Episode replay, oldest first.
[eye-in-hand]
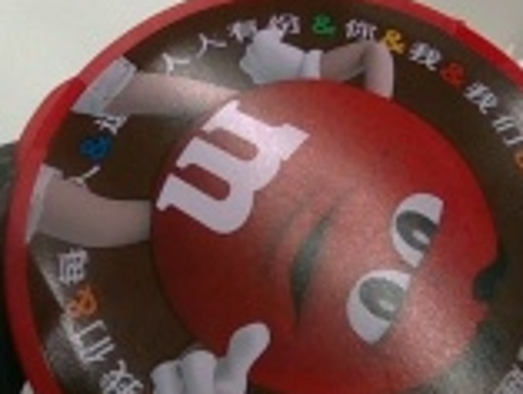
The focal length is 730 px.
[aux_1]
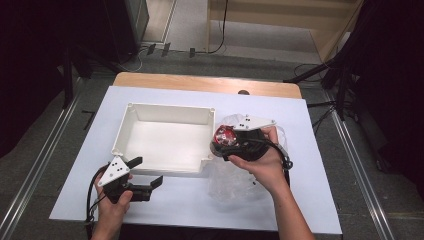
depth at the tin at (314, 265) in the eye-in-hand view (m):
0.078
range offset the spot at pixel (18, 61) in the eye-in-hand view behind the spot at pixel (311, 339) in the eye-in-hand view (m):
0.244
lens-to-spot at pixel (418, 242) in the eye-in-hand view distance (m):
0.080
